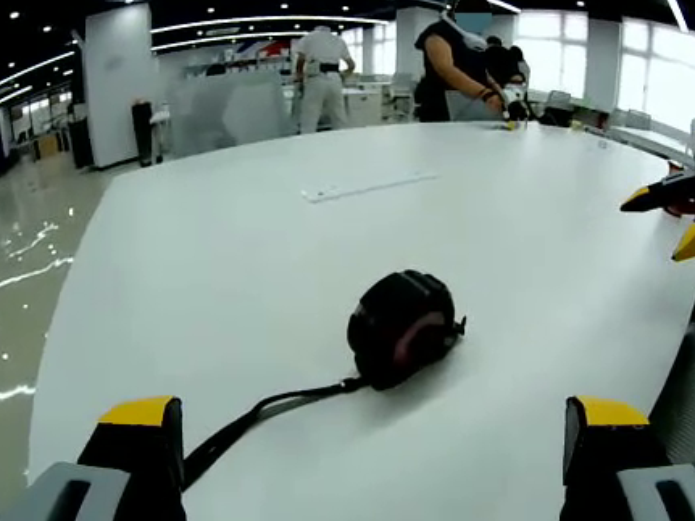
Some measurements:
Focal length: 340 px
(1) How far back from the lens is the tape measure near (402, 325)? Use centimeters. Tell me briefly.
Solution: 23.2 centimetres.
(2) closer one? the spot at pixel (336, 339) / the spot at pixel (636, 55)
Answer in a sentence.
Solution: Pretty sure it's the spot at pixel (336, 339).
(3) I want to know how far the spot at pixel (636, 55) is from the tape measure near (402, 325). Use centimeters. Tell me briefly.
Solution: Close to 622.9 centimetres.
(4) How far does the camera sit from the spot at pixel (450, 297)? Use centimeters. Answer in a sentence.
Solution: The depth is 25.5 centimetres.
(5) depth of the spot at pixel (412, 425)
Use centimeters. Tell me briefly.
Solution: About 23.3 centimetres.
